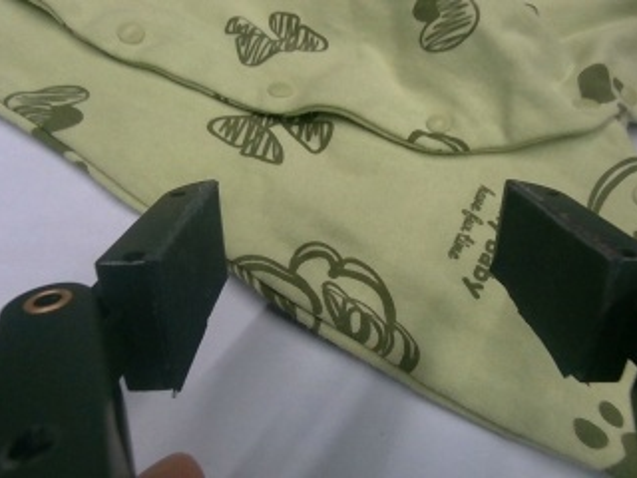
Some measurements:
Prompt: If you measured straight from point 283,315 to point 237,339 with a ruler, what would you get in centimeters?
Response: 1.3 centimeters

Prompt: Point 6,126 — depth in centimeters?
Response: 14.0 centimeters

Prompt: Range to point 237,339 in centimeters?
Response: 11.2 centimeters

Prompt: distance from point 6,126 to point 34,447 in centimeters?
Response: 12.7 centimeters

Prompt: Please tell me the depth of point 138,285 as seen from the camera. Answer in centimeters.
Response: 7.1 centimeters

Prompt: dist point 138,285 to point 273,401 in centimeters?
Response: 5.0 centimeters

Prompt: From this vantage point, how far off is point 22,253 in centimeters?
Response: 11.8 centimeters

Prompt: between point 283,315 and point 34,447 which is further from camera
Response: Point 283,315

